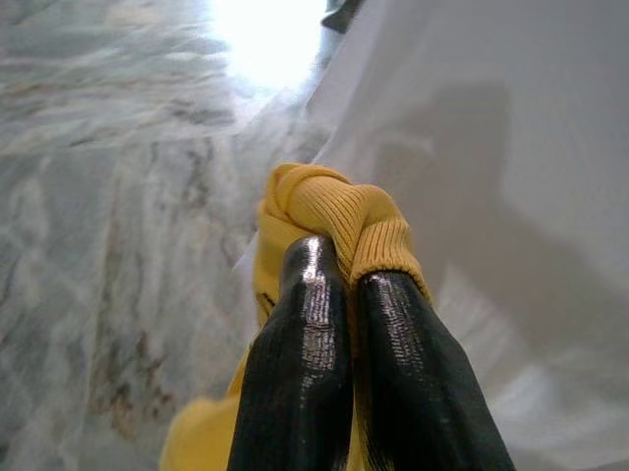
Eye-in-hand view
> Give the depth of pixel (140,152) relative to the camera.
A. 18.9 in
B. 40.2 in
B
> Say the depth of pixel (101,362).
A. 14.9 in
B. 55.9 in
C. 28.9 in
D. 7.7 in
C
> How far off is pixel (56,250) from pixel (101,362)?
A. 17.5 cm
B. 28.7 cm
B
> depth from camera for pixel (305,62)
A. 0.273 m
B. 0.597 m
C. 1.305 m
C
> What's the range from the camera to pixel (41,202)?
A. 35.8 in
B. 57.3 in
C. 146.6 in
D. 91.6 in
A
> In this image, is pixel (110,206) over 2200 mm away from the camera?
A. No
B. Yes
A
